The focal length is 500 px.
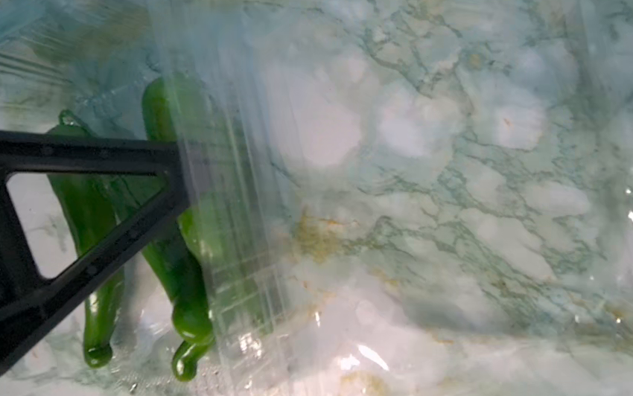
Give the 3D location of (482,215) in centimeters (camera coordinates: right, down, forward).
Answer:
(6.2, 0.6, 17.7)

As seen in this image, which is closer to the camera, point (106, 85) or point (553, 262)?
point (553, 262)

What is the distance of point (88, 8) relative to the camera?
0.251m

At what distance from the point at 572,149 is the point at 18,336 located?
177 millimetres

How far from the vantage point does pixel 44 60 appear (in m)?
0.265

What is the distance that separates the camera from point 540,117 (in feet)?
0.548

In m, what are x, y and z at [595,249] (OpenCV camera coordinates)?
(0.096, 0.016, 0.162)

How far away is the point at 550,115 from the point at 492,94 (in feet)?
0.070

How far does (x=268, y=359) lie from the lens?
21.6 centimetres

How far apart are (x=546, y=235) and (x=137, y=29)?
197 mm

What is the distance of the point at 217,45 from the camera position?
0.221m

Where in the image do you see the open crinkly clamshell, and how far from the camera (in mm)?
(240, 180), 218 mm

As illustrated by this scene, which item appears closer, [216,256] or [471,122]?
[471,122]

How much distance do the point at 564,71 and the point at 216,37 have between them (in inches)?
5.67

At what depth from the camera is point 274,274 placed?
213 millimetres

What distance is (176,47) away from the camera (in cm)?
23.0

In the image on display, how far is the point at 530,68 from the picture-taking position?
0.549 feet

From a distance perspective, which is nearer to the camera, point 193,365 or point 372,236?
point 372,236
